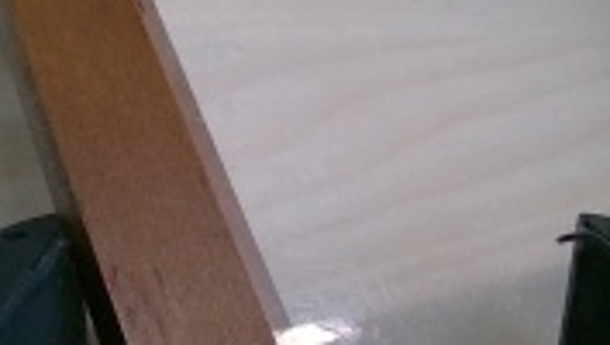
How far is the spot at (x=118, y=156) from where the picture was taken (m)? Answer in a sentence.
Along the camera's viewing axis, the spot at (x=118, y=156) is 0.076 meters out.

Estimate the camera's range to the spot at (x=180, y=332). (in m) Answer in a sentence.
Looking through the camera, the spot at (x=180, y=332) is about 0.074 meters away.

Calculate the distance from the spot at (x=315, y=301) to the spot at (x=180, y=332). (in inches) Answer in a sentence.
Measured in 3D, the distance from the spot at (x=315, y=301) to the spot at (x=180, y=332) is 2.6 inches.

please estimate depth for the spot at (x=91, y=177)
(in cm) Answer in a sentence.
Seen from the camera, the spot at (x=91, y=177) lies at a depth of 7.4 centimeters.

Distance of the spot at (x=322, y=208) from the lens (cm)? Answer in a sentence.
The distance between the lens and the spot at (x=322, y=208) is 14.8 centimeters.

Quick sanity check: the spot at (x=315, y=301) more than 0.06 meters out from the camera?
yes

